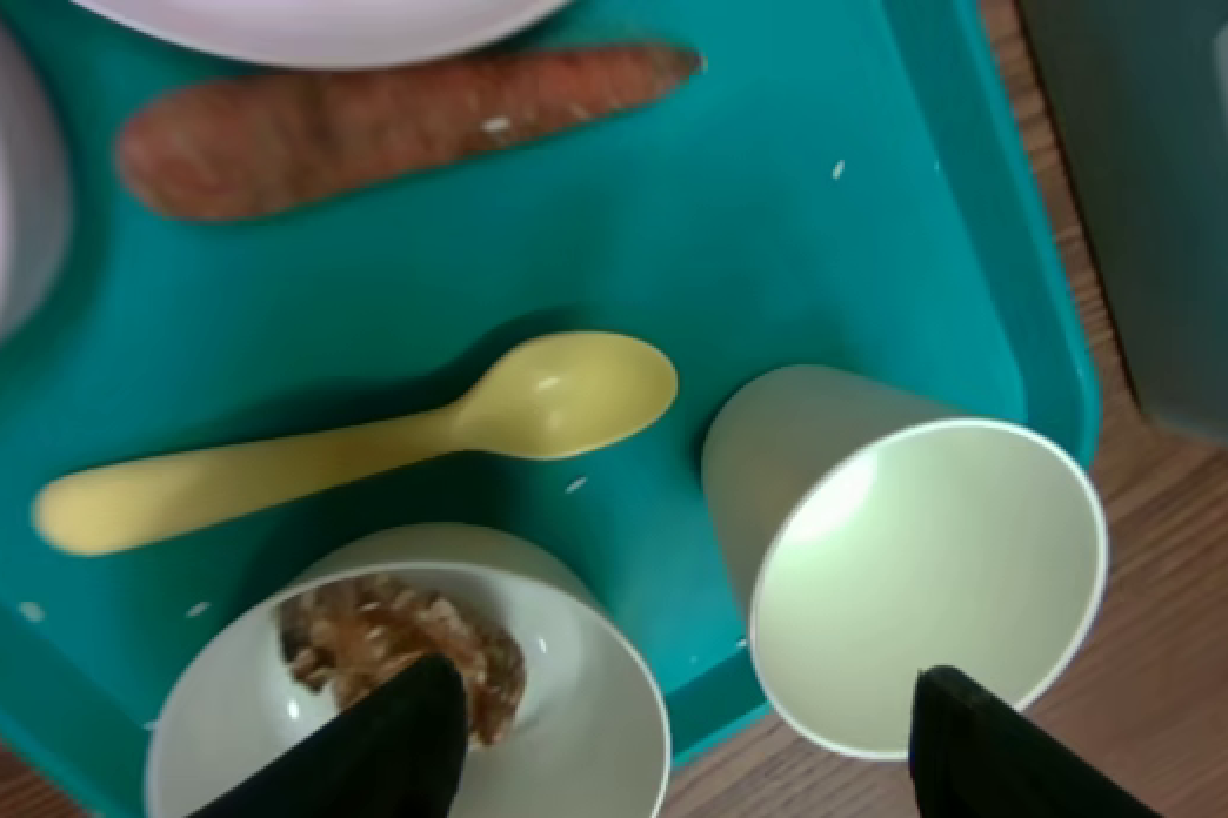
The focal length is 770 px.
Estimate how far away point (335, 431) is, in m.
0.19
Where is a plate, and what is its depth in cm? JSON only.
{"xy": [295, 43], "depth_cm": 15.5}
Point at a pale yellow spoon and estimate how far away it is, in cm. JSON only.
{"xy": [582, 386], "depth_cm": 19.6}
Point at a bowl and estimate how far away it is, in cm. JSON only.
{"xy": [565, 786], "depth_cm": 22.0}
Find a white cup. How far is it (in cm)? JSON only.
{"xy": [911, 527], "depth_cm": 19.6}
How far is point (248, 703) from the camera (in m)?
0.19
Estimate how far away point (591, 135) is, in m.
0.19
